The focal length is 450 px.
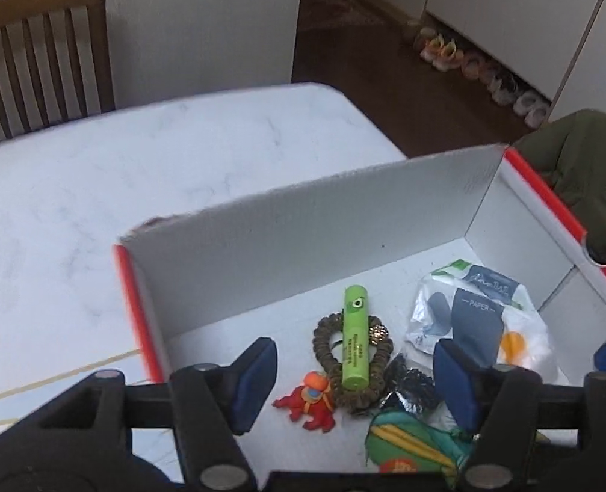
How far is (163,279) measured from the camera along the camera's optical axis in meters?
0.261

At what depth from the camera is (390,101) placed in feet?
6.239

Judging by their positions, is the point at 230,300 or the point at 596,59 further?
the point at 596,59

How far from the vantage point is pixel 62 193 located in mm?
388

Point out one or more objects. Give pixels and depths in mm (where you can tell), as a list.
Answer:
- tassel (410,441): 225 mm
- green tube (356,339): 285 mm
- table (67,195): 388 mm
- tissue pack (479,315): 274 mm
- bead bracelet (323,336)

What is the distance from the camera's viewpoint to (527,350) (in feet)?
0.790

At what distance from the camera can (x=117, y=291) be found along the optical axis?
0.330 m

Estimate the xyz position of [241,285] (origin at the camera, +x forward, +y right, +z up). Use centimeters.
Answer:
(30.1, -4.2, -2.7)

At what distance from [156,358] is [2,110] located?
102.3 cm

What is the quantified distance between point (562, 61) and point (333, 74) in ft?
3.495

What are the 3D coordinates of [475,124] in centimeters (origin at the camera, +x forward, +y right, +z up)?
(187.0, 77.0, 55.2)

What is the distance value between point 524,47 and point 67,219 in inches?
81.59

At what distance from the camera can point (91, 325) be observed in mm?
310

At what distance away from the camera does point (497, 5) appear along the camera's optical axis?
5.903 ft

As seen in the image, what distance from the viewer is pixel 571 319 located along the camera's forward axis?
28.7cm

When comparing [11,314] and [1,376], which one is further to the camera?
[11,314]

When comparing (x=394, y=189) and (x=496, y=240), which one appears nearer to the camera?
(x=394, y=189)

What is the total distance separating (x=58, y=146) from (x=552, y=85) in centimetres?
197.8
